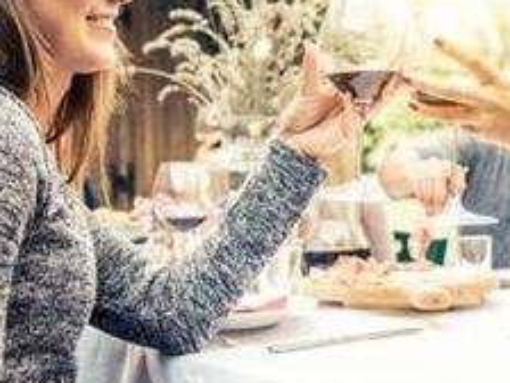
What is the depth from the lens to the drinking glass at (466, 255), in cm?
192.7
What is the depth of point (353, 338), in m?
1.517
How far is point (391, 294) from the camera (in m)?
1.784
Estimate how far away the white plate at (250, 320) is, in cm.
163.6
